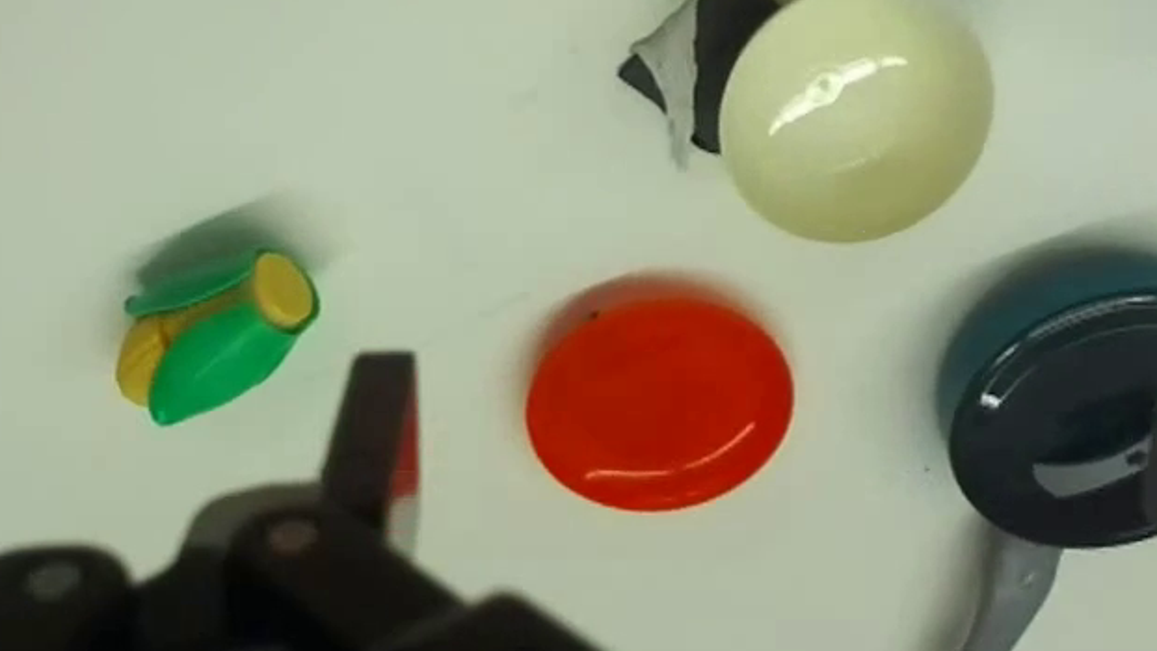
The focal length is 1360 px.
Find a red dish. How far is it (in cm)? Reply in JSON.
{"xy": [659, 397], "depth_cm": 50.3}
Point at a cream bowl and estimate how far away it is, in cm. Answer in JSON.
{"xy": [854, 112], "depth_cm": 42.0}
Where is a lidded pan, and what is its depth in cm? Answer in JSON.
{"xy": [1083, 404], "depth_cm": 47.2}
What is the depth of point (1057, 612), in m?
0.570
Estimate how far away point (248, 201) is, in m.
0.467
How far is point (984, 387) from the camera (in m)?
0.469
